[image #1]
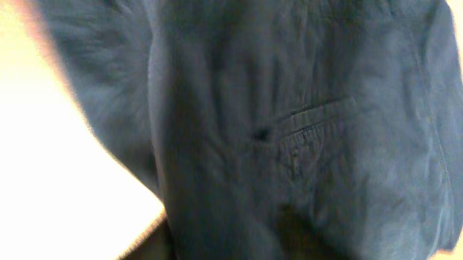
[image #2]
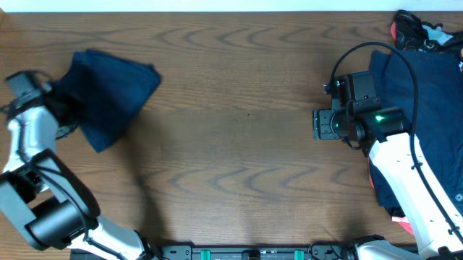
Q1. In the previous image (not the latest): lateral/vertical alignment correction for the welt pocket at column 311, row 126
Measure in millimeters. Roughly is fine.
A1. 54 right, 4 up

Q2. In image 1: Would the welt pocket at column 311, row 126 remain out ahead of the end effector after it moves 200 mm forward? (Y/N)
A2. N

